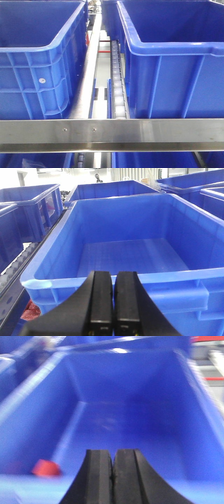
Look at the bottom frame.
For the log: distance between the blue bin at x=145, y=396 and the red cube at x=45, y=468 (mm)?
about 376mm
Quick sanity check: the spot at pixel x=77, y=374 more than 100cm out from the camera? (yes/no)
no
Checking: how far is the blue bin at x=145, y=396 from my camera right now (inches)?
about 26.0in
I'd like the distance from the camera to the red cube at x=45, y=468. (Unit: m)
about 0.426m
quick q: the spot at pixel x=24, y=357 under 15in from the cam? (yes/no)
no
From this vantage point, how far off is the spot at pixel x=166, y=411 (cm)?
about 62.0cm
